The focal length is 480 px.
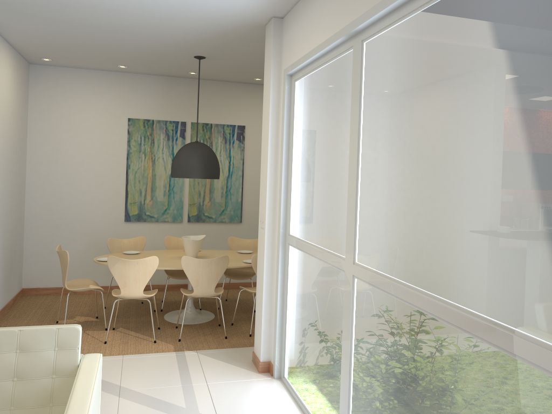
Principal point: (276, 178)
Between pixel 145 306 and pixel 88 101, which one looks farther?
pixel 88 101

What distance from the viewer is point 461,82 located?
1954 mm

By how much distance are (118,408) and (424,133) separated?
2.98 meters

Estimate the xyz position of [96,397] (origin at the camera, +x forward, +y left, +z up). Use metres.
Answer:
(2.35, 0.88, -1.08)

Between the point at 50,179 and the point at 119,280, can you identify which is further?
the point at 50,179

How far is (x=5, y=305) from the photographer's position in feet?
18.8

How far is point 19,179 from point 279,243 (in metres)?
4.00

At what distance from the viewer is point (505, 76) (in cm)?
171

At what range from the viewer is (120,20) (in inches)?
179

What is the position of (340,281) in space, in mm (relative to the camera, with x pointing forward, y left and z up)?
(3039, -414, -651)

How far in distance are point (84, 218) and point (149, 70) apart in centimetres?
228

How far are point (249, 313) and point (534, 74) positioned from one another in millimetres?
5129

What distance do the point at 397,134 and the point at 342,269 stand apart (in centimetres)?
100

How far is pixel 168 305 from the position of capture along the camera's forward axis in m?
6.36

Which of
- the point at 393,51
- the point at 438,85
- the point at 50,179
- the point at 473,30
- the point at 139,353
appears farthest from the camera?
the point at 50,179

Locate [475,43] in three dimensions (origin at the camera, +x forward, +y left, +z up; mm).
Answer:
(1876, -785, 530)

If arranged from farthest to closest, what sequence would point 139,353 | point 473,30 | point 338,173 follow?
1. point 139,353
2. point 338,173
3. point 473,30

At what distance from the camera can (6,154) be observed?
18.3 feet

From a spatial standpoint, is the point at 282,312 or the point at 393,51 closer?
the point at 393,51

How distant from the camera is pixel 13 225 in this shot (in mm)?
6014

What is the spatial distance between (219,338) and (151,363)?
3.03ft

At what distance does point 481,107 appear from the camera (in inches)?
72.1

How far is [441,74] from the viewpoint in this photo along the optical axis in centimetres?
209
